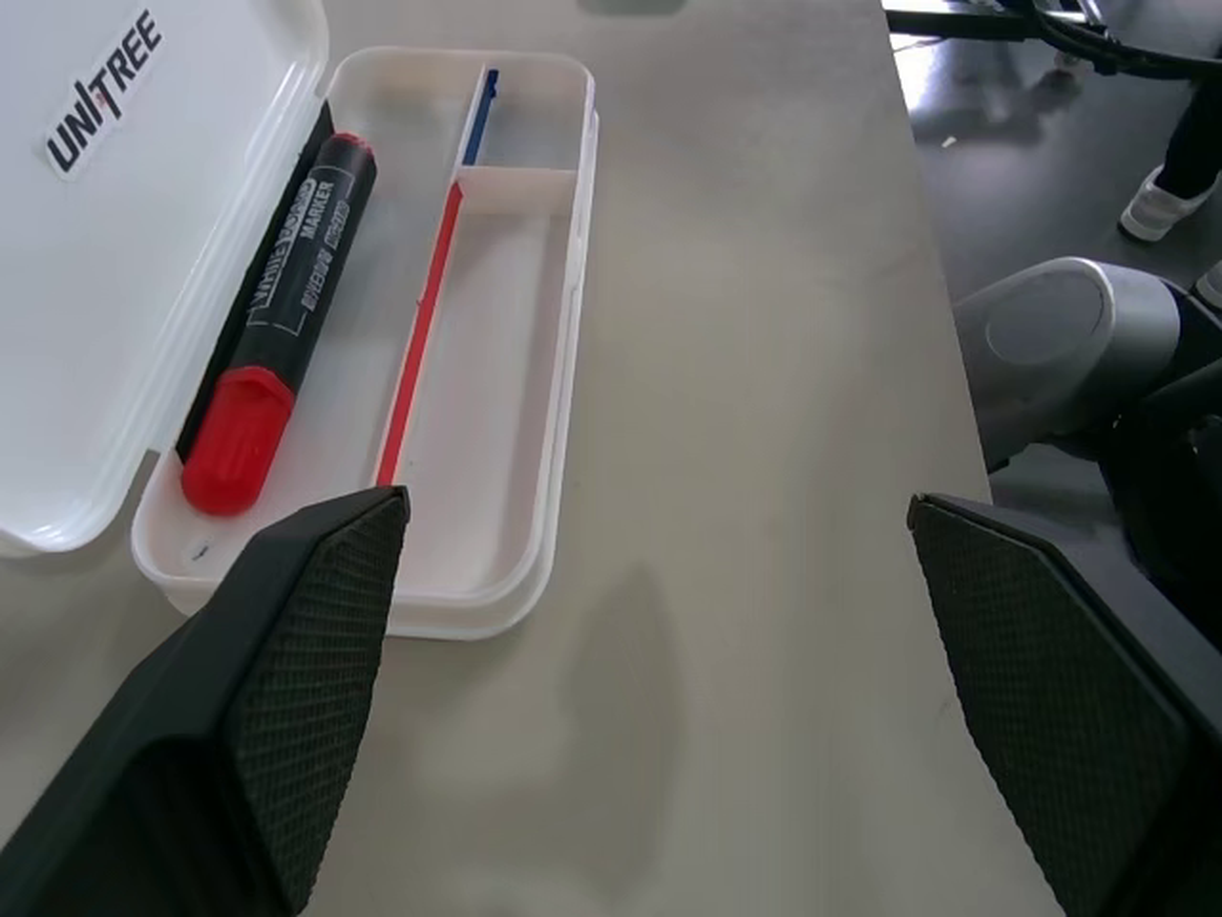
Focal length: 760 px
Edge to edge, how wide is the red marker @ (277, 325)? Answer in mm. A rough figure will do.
17 mm
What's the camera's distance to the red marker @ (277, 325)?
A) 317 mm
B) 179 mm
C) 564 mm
B) 179 mm
